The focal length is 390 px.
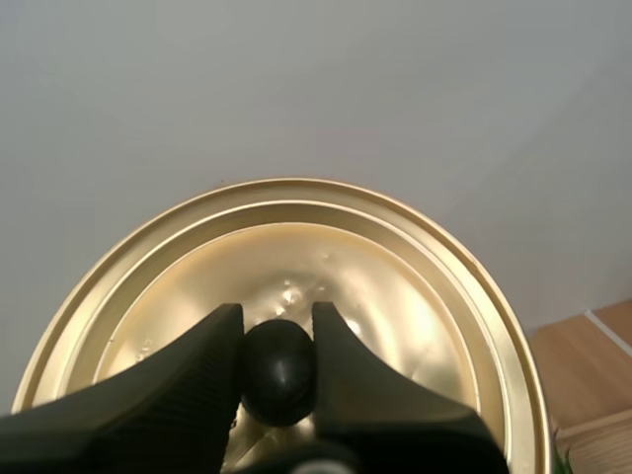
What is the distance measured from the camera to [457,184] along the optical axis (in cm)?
40.1

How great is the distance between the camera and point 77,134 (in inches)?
11.53

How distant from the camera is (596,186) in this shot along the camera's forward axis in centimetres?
44.9

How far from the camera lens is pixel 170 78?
0.29 meters

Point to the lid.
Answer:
[395, 286]

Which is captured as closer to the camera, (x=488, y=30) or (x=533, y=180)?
(x=488, y=30)

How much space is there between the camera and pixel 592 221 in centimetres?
48.2

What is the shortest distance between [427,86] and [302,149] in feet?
0.40

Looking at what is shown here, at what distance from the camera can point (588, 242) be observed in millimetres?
501

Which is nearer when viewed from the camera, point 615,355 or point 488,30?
point 488,30

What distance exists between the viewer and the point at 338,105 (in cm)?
32.8

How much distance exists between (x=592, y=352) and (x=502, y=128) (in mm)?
370

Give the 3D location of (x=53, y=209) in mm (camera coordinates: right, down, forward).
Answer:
(-226, -22, 319)

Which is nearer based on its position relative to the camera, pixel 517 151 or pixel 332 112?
pixel 332 112

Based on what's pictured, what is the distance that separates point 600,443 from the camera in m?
0.43

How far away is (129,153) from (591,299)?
2.106 feet

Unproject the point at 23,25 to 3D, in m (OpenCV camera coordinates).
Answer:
(-0.197, -0.139, 0.251)
